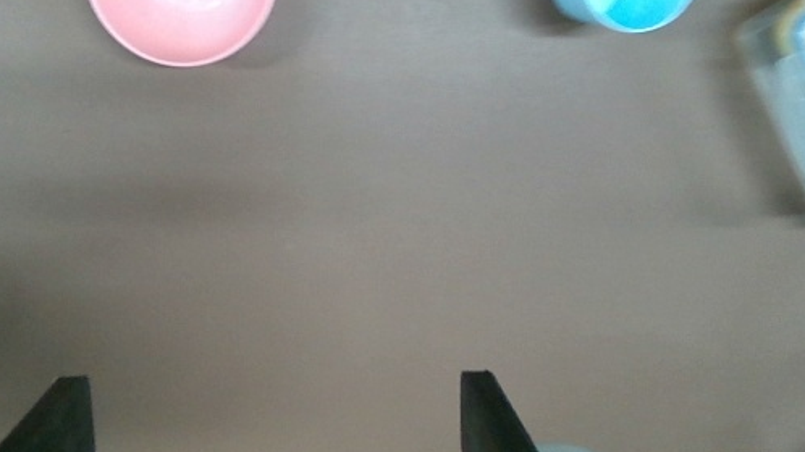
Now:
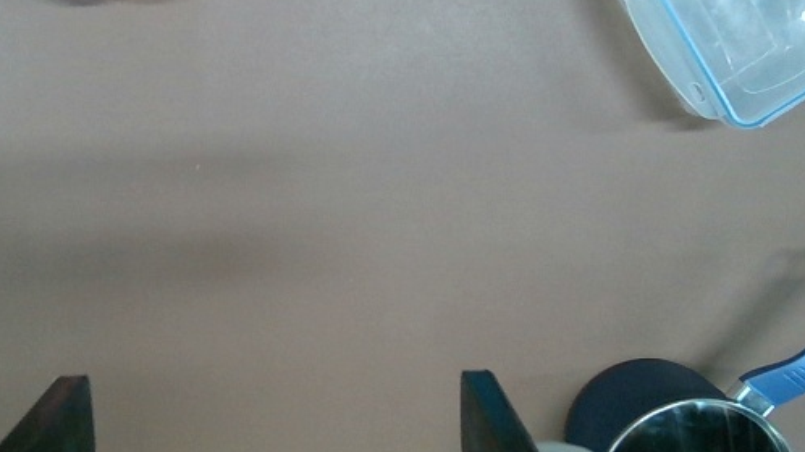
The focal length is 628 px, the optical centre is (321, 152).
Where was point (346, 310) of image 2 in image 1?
[437, 397]
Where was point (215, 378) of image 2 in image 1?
out of view
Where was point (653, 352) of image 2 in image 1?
[752, 449]
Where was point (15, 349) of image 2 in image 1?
hidden
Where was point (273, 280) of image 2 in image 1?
[363, 364]
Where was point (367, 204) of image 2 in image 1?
[469, 290]
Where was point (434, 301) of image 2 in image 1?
[529, 390]
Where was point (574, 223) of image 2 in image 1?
[683, 317]
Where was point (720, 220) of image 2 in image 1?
out of view
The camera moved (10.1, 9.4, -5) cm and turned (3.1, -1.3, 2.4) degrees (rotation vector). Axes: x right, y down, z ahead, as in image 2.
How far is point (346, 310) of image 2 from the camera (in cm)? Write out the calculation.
Match in image 1: (437, 397)
Lens distortion: small
Corrected for the turn = (437, 397) rotated by (-3.1, 1.3, -2.4) degrees = (466, 433)
Parallax in y = 433 - 310 = 123 px
Pixels from centre = 433 - 152 = 281 px
Depth = (focal length × move down - pixels from centre × move ahead) / parallax = (628 × 9.4 - 281 × (-5)) / 123 = (5903.2 - (-1405)) / 123 = 7308.2 / 123 = 59.4 cm
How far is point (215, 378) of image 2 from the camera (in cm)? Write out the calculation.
Match in image 1: out of view, so can't triangulate
Estimated depth ≈ 59.9 cm
